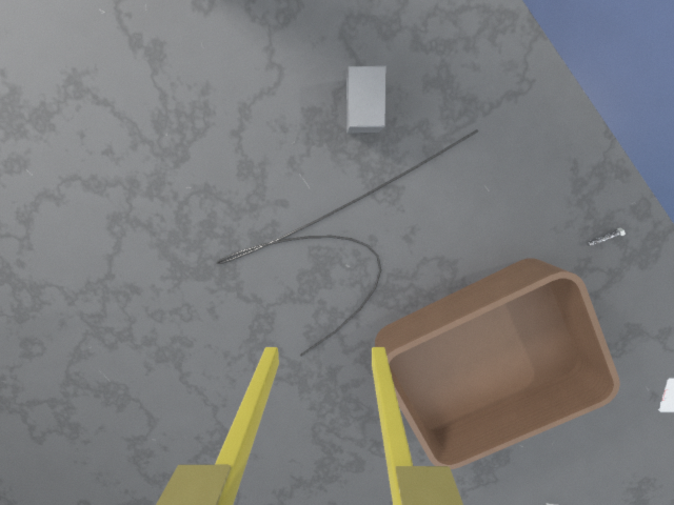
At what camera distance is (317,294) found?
15.84 inches

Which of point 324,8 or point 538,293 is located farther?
point 538,293

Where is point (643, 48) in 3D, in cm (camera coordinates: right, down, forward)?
(90.7, -60.2, 93.3)

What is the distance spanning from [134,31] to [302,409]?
0.495 meters

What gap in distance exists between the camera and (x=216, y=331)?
0.413m

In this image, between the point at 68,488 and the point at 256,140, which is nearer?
the point at 256,140

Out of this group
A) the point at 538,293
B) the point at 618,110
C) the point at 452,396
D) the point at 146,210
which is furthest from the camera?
the point at 618,110

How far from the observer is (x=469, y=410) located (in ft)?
1.452

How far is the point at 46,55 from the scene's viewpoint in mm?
335

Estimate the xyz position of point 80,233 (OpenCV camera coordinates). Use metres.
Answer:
(-0.309, -0.023, 0.380)

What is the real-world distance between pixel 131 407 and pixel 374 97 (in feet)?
1.657

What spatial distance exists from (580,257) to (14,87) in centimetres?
68.3

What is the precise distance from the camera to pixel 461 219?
38.2cm

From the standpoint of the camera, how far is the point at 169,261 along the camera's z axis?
1.279 ft

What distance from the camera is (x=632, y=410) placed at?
1.476 feet

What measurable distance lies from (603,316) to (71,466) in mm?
773

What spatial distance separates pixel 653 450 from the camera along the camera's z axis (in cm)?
46.7
